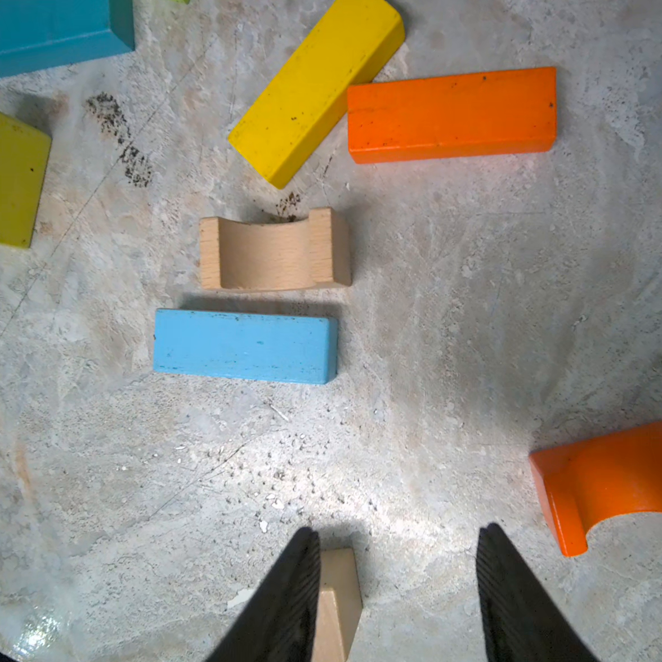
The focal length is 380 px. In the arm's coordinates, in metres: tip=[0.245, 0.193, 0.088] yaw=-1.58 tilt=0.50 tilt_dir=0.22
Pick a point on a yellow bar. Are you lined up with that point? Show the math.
Yellow bar: pixel (316, 89)
Going straight down, the gripper lands at: (409, 450)
Error right in the picture ≈ -0.043 m
Error up in the picture ≈ 0.155 m
Picture right, in the arm's axes = (cos(yaw), sin(yaw)) = (cos(-1.58), sin(-1.58)) = (-0.009, -1.000)
Picture up, in the arm's axes = (-sin(yaw), cos(yaw)) = (1.000, -0.009)
Move = error right * picture right + error up * picture up = -0.043 * (-0.009, -1.000) + 0.155 * (1.000, -0.009) = (0.155, 0.042) m
Target = tip + move = (0.245, 0.193) + (0.155, 0.042) = (0.400, 0.235) m
Distance to move = sqrt(0.155^2 + 0.042^2) = 0.161 m
Lined up (within 0.02 m)? 0.161 >= 0.02, so no
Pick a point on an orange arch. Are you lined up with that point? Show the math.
Orange arch: pixel (629, 481)
Going straight down, the gripper lands at: (409, 450)
Error right in the picture ≈ 0.090 m
Error up in the picture ≈ -0.004 m
Picture right, in the arm's axes = (cos(yaw), sin(yaw)) = (cos(-1.58), sin(-1.58)) = (-0.009, -1.000)
Picture up, in the arm's axes = (-sin(yaw), cos(yaw)) = (1.000, -0.009)
Move = error right * picture right + error up * picture up = 0.090 * (-0.009, -1.000) + (-0.004) * (1.000, -0.009) = (-0.005, -0.090) m
Target = tip + move = (0.245, 0.193) + (-0.005, -0.090) = (0.240, 0.103) m
Distance to move = sqrt((-0.005)^2 + (-0.090)^2) = 0.090 m
Lined up (within 0.02 m)? 0.090 >= 0.02, so no
